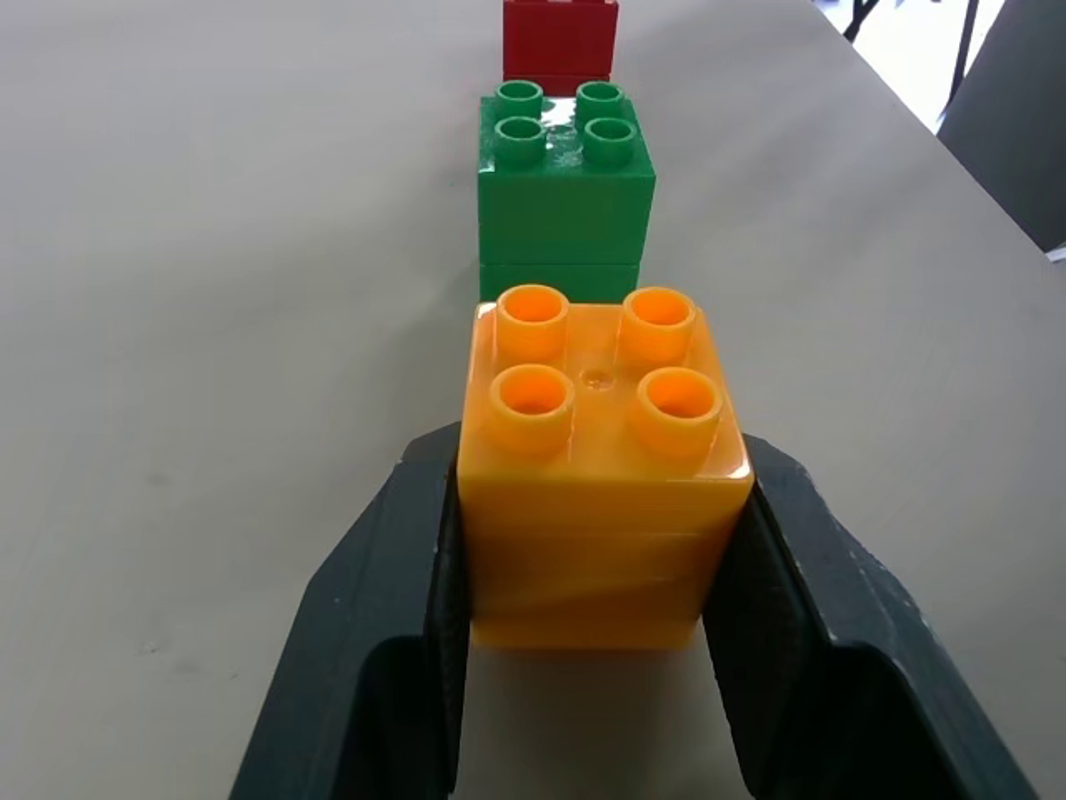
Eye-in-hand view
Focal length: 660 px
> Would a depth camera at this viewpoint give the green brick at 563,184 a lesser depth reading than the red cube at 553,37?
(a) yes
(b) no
(a) yes
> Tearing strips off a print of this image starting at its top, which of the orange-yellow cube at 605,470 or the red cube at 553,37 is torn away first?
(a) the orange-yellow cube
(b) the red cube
(b) the red cube
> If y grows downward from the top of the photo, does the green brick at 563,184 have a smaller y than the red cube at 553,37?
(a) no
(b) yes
(a) no
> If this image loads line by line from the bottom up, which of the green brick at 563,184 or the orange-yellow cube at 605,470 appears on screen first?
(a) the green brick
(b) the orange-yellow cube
(b) the orange-yellow cube
